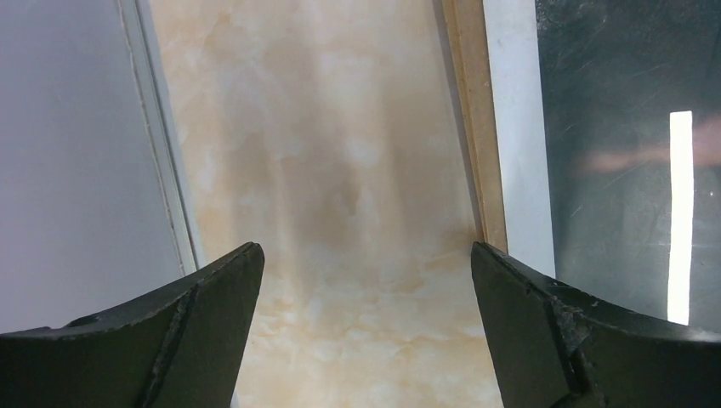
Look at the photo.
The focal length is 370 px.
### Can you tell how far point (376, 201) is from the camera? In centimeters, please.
15.8 centimeters

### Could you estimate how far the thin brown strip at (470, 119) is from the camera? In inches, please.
5.5 inches

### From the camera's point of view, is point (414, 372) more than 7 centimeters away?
yep

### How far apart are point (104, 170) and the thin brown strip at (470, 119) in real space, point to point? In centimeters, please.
19.3 centimeters

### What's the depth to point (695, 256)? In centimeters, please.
12.9 centimeters

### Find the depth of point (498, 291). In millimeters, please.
117 millimeters

